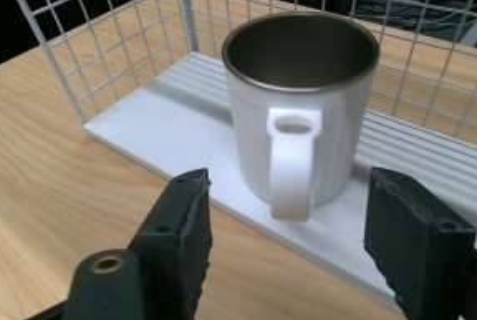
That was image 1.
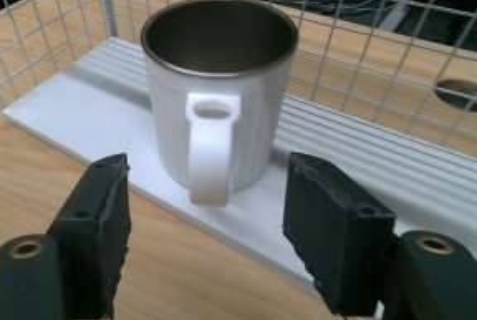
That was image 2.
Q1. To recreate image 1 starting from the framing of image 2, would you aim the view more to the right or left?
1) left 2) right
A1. 1

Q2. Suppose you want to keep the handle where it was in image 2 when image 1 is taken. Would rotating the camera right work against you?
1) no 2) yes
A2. 1

